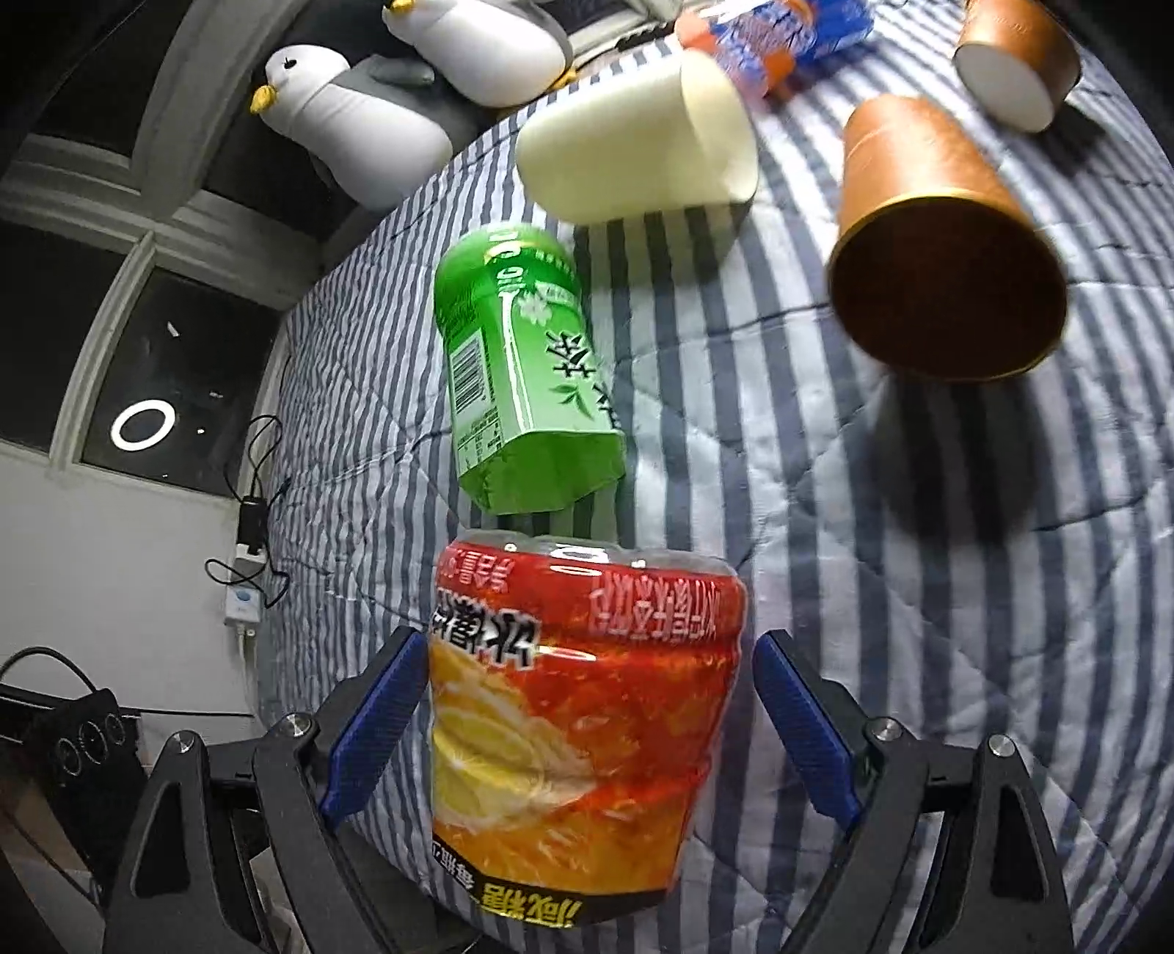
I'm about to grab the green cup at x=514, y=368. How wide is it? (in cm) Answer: 5.6
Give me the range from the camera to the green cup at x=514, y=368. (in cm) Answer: 14.1
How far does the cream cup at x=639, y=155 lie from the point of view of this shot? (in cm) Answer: 13.7
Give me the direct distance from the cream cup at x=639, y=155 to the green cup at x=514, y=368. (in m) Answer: 0.103
